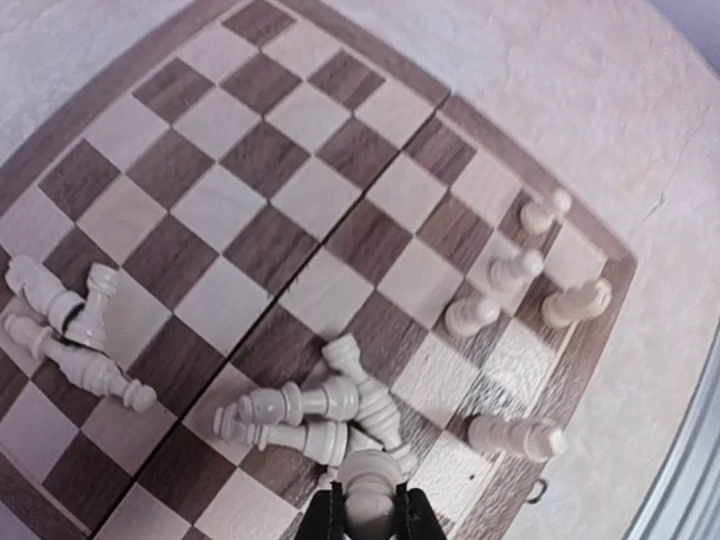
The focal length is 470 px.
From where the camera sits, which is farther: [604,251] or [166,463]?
[604,251]

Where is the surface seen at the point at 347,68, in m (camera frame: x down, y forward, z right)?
(-0.102, 0.225, -0.006)

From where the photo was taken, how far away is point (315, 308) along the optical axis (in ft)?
0.622

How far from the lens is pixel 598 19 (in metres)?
0.337

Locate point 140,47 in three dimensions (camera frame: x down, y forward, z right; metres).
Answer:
(-0.114, 0.204, -0.112)

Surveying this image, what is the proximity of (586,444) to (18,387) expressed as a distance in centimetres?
28.0

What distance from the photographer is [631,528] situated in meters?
0.222

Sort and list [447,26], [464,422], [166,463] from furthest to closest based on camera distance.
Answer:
[447,26]
[464,422]
[166,463]

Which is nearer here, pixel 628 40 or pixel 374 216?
pixel 374 216

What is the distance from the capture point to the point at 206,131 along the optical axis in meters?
0.199

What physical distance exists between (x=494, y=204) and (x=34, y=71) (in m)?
0.269

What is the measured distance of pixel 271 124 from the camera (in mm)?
207

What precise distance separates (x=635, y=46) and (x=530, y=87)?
0.165 meters

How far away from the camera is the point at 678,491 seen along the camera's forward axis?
23.5 cm

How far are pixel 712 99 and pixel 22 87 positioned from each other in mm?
570

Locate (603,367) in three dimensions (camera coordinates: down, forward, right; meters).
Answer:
(0.056, 0.244, 0.141)

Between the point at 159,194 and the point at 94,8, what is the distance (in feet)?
0.527

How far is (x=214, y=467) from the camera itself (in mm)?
164

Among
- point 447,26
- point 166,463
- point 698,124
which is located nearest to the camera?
point 166,463

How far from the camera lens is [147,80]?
20.0cm

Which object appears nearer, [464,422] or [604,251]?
[464,422]

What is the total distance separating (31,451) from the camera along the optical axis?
147mm

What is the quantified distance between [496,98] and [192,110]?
18.4cm
